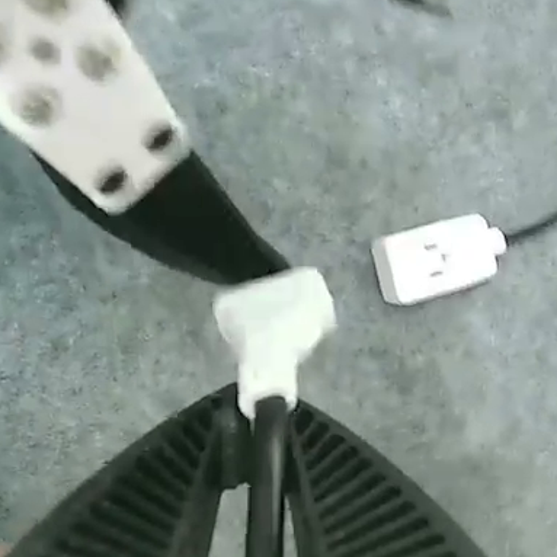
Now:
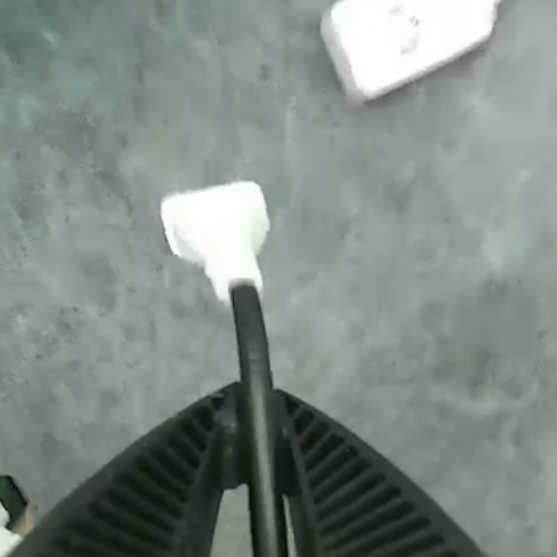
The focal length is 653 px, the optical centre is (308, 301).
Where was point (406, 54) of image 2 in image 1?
[434, 277]
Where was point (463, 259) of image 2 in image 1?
[449, 436]
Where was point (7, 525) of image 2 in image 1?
out of view
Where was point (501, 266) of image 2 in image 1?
[477, 447]
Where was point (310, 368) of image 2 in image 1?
hidden
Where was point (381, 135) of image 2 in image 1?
[402, 332]
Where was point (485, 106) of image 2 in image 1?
[480, 322]
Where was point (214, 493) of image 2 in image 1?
on the gripper
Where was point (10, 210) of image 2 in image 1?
[110, 344]
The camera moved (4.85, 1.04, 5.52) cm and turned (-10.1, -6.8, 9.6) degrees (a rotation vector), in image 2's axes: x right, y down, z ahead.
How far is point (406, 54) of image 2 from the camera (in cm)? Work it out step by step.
In image 1: (434, 277)
Lens distortion: small
Without the rotation = (434, 277) rotated by (10.1, 6.8, -9.6) degrees = (505, 129)
Disparity in x = 505 - 406 = 99 px
Pixels from centre = 505 - 308 = 197 px
Depth = (focal length * move right - pixels from centre * move ahead) / disparity = (653 * 4.85 - 197 * 5.52) / 99 = (3167.05 - 1087.44) / 99 = 2079.61 / 99 = 21.0 cm
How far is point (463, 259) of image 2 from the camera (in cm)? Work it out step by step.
In image 1: (449, 436)
Lens distortion: small
Without the rotation = (449, 436) rotated by (10.1, 6.8, -9.6) degrees = (541, 290)
Disparity in x = 541 - 463 = 78 px
Pixels from centre = 541 - 308 = 233 px
Depth = (focal length * move right - pixels from centre * move ahead) / disparity = (653 * 4.85 - 233 * 5.52) / 78 = (3167.05 - 1286.16) / 78 = 1880.89 / 78 = 24.1 cm
